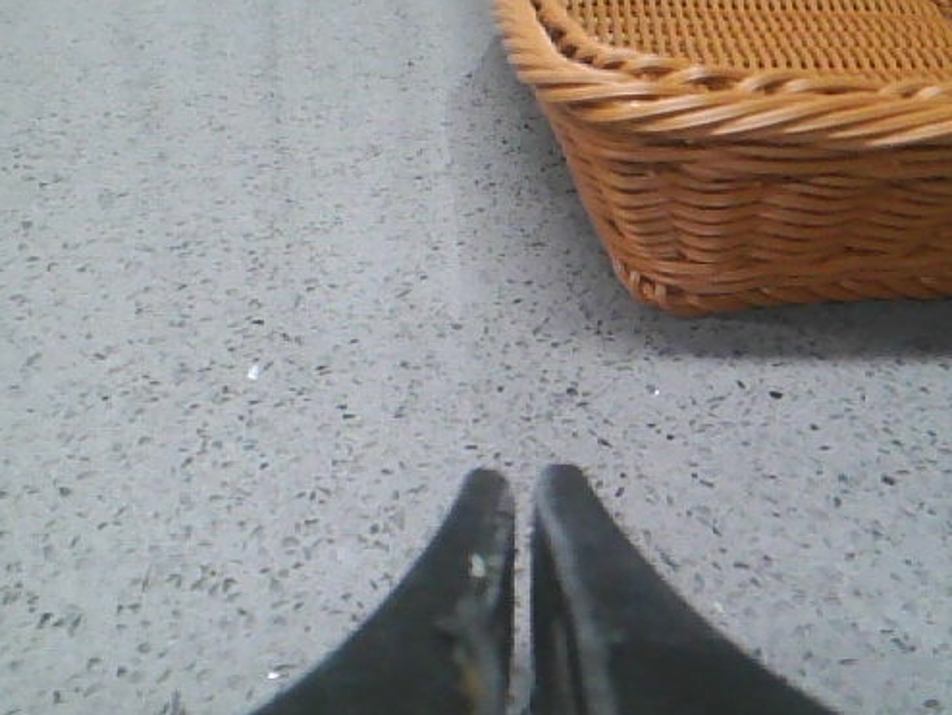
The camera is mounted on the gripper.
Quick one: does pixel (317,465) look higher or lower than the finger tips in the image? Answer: Pixel (317,465) is higher in the image.
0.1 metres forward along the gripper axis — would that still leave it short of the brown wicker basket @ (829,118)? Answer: no
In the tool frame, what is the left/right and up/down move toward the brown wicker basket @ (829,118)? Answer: It's 56 millimetres to the right and 44 millimetres up.
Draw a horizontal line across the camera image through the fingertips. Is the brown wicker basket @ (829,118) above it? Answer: Yes.
